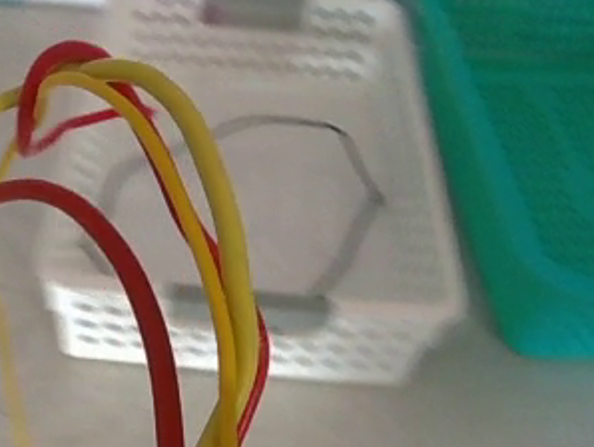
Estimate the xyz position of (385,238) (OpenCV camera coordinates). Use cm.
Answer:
(5.6, 1.0, 52.6)

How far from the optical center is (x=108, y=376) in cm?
42.3

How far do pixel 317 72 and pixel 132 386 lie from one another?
30.2 cm

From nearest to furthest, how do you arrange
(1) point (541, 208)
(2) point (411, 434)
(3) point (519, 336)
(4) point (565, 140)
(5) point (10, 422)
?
(5) point (10, 422), (2) point (411, 434), (3) point (519, 336), (1) point (541, 208), (4) point (565, 140)

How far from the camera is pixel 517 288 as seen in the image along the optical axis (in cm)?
43.8

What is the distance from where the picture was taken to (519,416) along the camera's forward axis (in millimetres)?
453

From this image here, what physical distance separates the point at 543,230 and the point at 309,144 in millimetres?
169

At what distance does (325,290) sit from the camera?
1.605ft

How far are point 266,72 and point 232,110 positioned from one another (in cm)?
4.4

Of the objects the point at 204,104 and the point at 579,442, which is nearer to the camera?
the point at 579,442

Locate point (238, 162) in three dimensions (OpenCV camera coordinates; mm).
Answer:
(-43, -43, 558)

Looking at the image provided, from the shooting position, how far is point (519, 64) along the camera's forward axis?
26.83 inches

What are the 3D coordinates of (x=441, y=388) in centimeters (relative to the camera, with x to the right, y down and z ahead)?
(8.1, 9.4, 45.7)

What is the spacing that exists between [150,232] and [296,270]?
96 millimetres

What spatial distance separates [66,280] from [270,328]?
0.101 metres

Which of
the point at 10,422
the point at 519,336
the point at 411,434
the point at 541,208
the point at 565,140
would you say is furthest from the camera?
the point at 565,140

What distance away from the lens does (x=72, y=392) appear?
0.412 m

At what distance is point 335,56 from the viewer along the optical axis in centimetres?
61.0

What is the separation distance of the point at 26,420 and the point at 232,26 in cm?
32.8

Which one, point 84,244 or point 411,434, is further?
point 84,244

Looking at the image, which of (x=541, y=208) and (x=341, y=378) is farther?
(x=541, y=208)

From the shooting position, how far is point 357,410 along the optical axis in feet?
1.432

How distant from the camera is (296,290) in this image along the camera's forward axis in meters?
0.485
